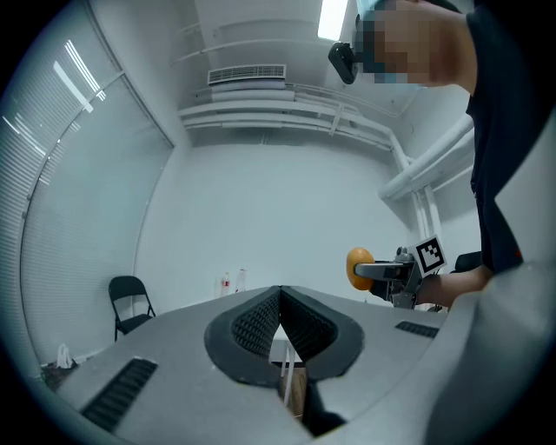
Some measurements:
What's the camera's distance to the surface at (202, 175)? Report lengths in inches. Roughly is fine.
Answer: Around 61 in.
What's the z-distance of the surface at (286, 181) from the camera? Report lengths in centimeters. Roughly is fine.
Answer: Maybe 153 cm.
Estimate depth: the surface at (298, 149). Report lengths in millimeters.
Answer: The depth is 1699 mm.
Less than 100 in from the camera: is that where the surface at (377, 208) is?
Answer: yep
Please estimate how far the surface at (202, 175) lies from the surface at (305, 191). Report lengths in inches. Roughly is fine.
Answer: My estimate is 53 in.
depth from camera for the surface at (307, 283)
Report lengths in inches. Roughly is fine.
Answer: Approximately 47 in.
